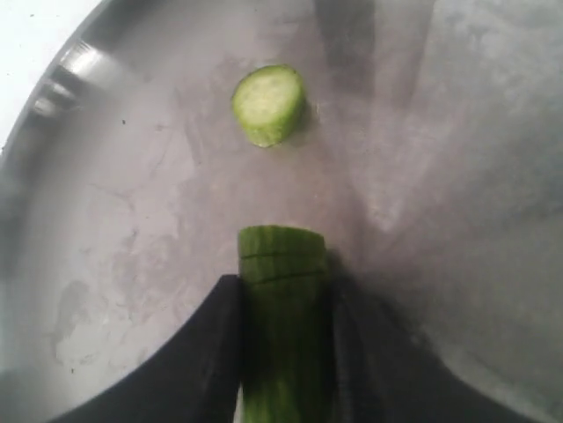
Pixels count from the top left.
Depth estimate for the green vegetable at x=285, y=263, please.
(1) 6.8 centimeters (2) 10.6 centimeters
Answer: (2)
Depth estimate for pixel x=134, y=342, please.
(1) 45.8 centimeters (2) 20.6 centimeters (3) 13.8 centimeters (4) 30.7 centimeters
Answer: (3)
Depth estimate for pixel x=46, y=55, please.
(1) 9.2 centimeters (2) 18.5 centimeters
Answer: (2)
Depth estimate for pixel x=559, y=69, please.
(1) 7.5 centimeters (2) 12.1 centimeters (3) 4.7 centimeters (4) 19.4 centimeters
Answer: (2)
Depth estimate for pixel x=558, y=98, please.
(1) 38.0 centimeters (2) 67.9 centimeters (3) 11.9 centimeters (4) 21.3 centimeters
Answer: (3)
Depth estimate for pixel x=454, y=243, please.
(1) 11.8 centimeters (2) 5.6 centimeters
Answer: (1)
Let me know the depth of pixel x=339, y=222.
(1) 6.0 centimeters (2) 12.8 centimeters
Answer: (2)
